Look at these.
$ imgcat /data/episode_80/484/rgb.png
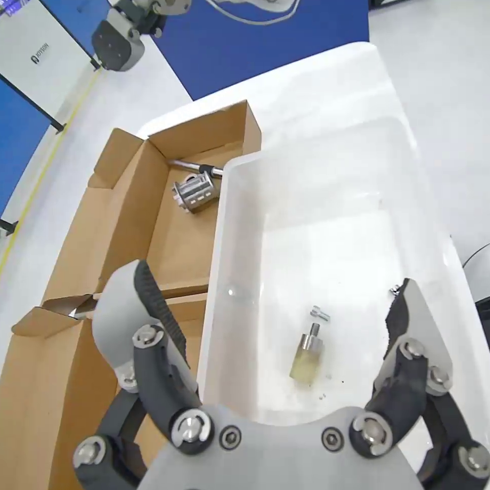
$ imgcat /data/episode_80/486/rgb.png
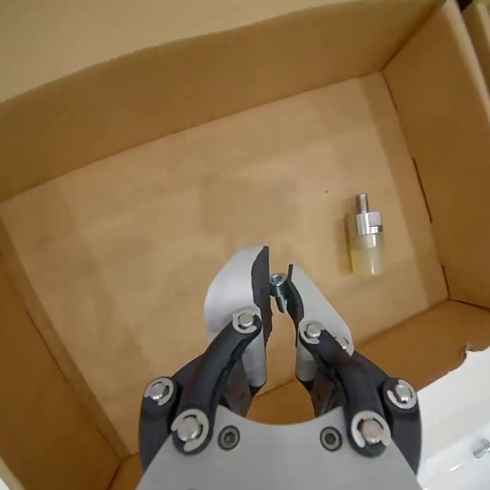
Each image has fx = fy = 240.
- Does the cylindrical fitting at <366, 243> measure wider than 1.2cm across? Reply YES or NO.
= YES.
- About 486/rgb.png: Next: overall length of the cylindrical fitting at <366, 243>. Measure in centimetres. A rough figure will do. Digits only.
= 6
